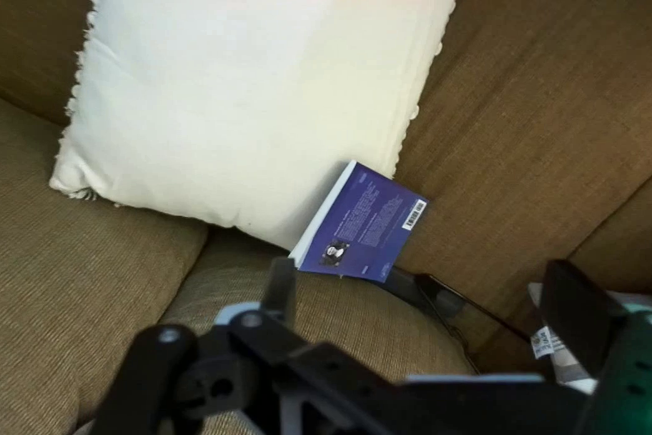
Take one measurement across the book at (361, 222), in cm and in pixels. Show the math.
Real size ≈ 15.5 cm
Opposite edges: (333, 274), (387, 177)
Size in the image = sqrt((387 - 333)^2 + (274 - 177)^2) = 111 px
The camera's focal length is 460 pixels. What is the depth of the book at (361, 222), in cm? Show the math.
Distance from the camera = focal length * real size / size in the image = 460 * 15.5 / 111 = 64.2 cm
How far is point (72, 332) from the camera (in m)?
0.48
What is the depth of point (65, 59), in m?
0.66
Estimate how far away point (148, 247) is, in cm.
60.5
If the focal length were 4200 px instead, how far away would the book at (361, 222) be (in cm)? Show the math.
Distance from the camera = focal length * real size / size in the image = 4200 * 15.5 / 111 = 586.5 cm
